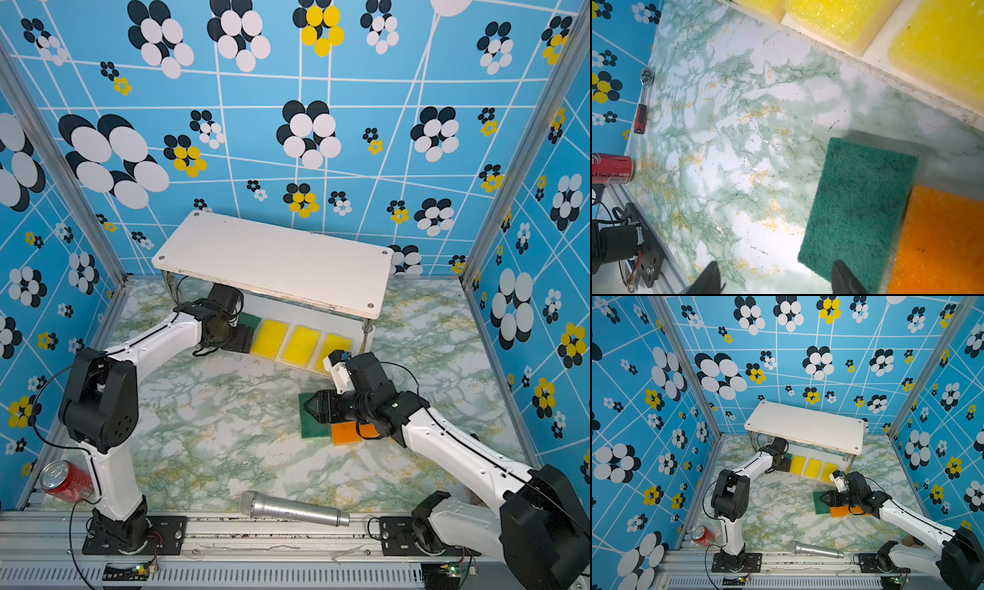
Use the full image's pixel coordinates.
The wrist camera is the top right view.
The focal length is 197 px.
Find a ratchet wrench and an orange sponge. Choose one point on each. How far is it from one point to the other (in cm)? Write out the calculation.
Ratchet wrench: pixel (642, 107), depth: about 48.2 cm
Orange sponge: pixel (966, 262), depth: about 12.3 cm
Offset in the image plane: about 47.7 cm
Depth offset = 48.2 - 12.3 = 35.9 cm
Straight-line distance = sqrt(offset in the image plane^2 + depth offset^2) = sqrt(47.7^2 + 35.9^2) = 59.7 cm
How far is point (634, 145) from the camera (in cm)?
51.7
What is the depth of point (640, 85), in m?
0.594
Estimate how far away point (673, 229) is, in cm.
35.8
